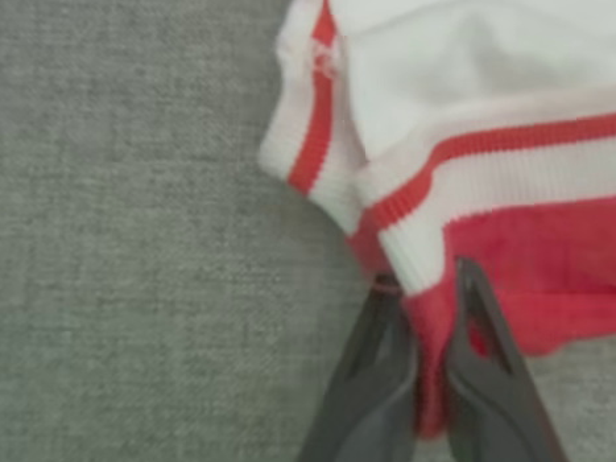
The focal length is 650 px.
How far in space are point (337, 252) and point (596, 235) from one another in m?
0.045

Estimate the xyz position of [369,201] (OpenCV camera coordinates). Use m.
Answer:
(0.010, -0.005, 0.104)

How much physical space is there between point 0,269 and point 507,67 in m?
0.090

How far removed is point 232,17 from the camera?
0.117m

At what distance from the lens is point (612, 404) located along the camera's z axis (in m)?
0.102

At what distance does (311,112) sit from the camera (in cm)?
11.2

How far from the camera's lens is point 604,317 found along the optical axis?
106 millimetres

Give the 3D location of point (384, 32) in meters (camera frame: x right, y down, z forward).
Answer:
(0.014, -0.035, 0.113)

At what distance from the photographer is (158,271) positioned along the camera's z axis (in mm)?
106

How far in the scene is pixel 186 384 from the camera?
0.334 feet

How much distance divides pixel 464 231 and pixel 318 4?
4.9cm

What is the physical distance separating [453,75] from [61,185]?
6.8 centimetres

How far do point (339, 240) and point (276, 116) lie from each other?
0.076ft

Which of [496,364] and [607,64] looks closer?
[496,364]

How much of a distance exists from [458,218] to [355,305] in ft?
0.074

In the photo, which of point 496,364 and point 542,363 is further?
point 542,363

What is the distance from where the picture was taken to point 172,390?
0.334 feet

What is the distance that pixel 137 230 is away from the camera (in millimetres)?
107

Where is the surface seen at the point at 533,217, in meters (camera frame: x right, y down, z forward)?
(0.039, -0.002, 0.107)

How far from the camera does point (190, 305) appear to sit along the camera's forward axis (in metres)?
0.105
